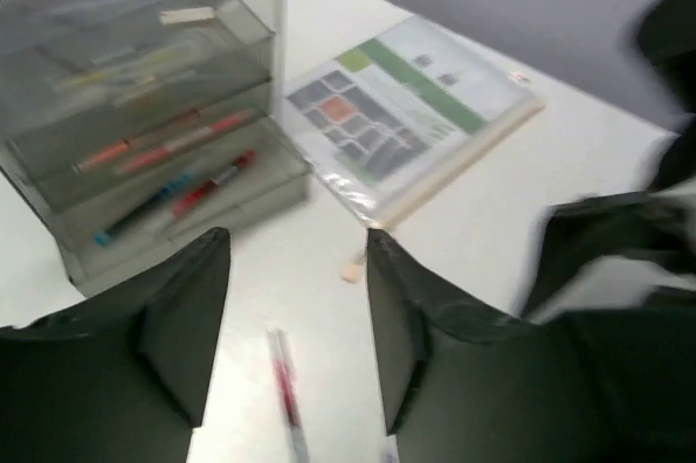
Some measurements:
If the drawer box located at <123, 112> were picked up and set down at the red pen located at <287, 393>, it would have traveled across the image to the right.
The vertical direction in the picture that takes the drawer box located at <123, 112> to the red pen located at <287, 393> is down.
